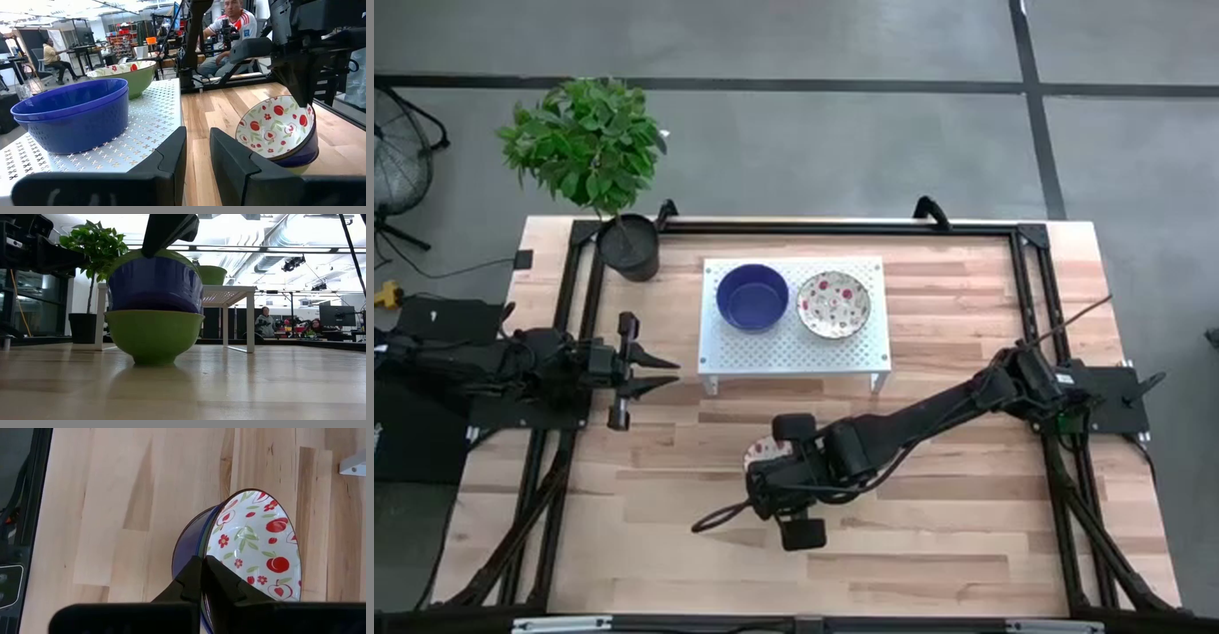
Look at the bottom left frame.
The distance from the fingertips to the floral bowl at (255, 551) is 6 centimeters.
